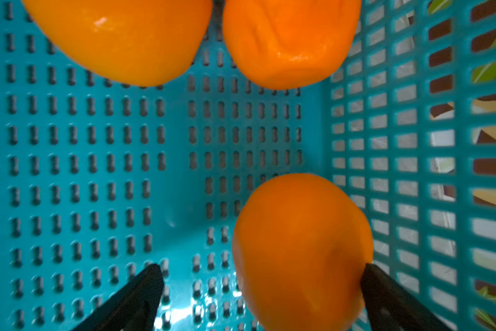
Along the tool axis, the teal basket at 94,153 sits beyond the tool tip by 41 mm.
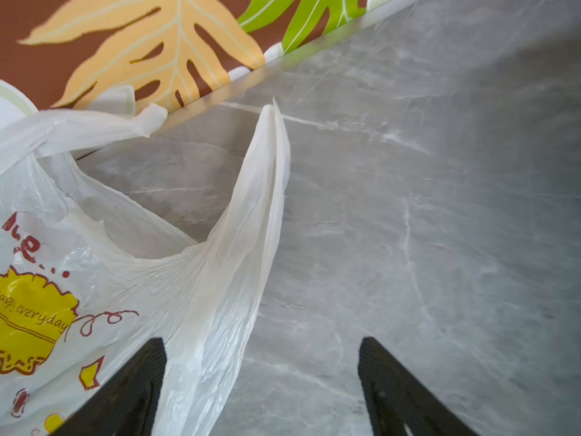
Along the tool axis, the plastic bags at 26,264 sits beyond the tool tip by 114 mm.
